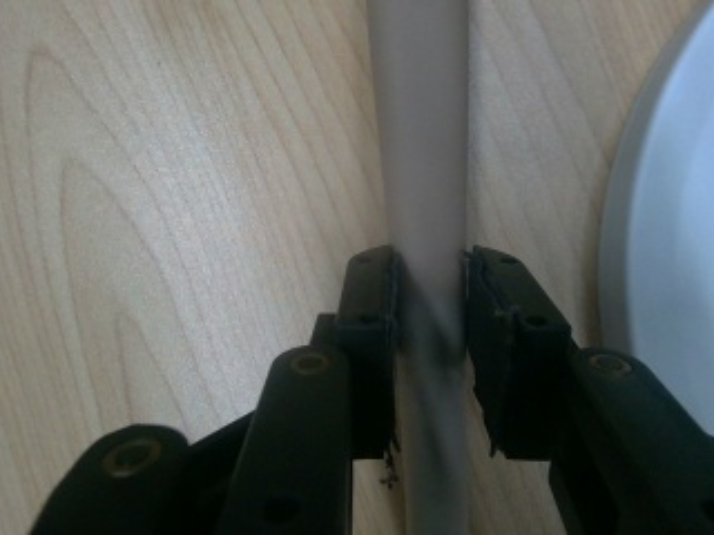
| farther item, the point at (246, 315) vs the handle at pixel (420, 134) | the point at (246, 315) |
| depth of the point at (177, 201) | 124 millimetres |
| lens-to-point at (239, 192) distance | 125 millimetres |
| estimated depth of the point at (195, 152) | 125 millimetres |
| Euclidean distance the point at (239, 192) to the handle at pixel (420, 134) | 56 millimetres |
